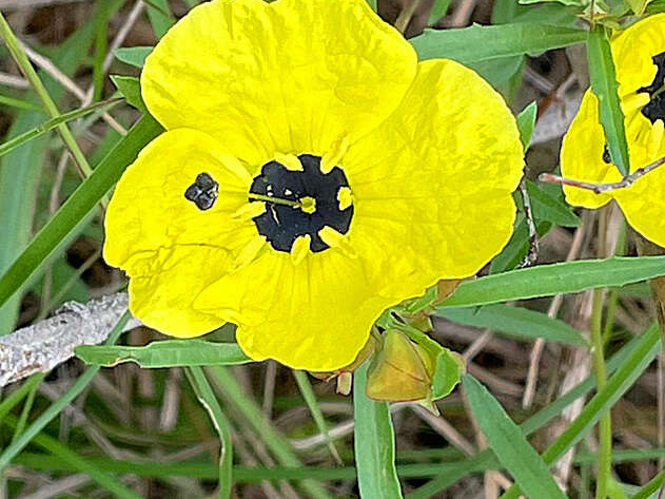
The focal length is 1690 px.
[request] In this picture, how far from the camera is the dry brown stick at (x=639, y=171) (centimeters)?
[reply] 18.5 cm
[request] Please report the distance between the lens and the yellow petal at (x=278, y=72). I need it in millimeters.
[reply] 180 mm
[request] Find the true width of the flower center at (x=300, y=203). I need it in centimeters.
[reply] 1.1 cm
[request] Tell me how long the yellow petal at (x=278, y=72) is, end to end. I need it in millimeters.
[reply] 29 mm
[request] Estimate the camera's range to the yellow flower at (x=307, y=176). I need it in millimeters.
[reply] 192 mm
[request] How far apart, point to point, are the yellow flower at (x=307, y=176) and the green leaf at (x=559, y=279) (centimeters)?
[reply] 3.2 cm
